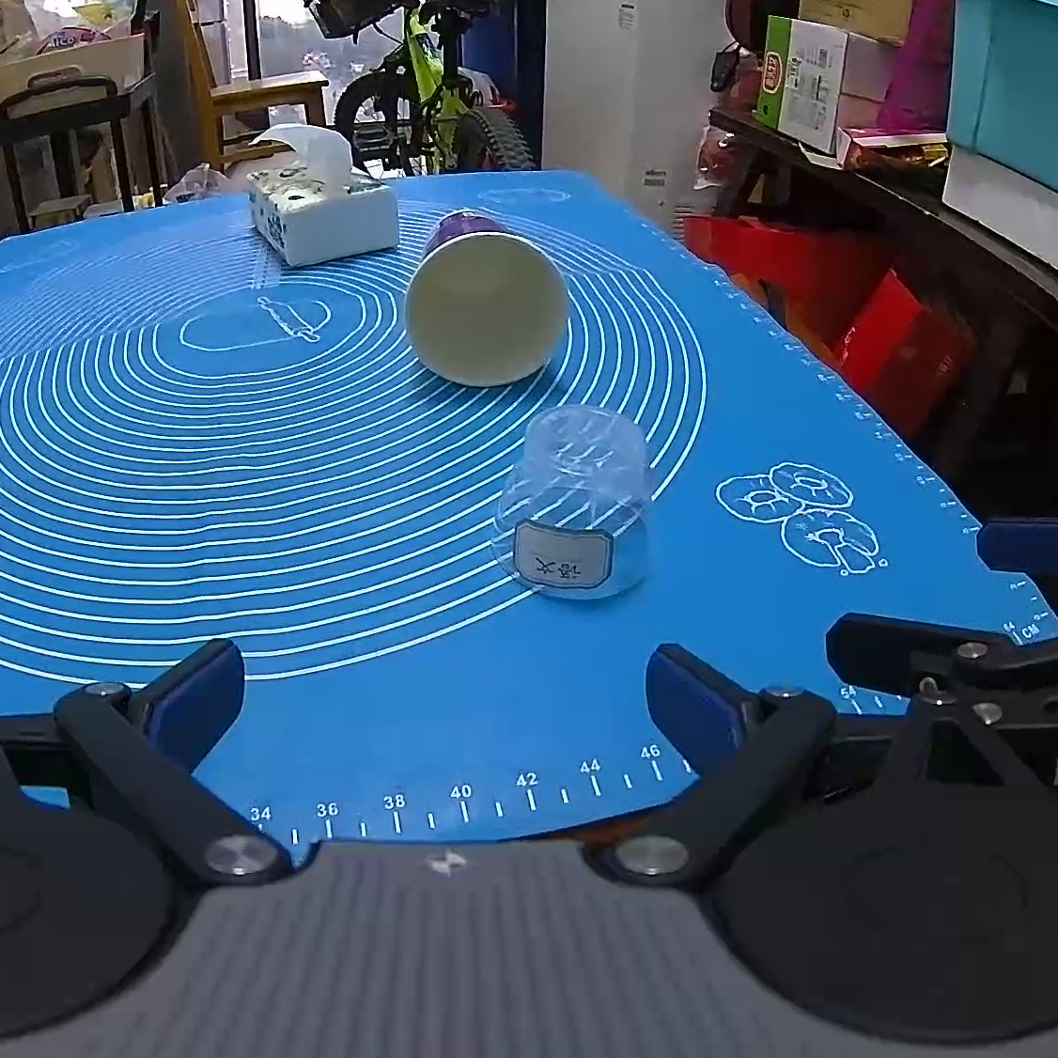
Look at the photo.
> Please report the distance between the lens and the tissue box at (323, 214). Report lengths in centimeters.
Somewhere near 48.6 cm.
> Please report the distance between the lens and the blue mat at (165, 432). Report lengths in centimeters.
Somewhere near 33.8 cm.
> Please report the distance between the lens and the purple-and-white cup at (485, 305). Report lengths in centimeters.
Somewhere near 34.0 cm.
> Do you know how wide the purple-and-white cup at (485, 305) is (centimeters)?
It's about 8.3 cm across.
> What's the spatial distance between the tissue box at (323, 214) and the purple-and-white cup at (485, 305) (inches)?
Estimated: 8.4 in.
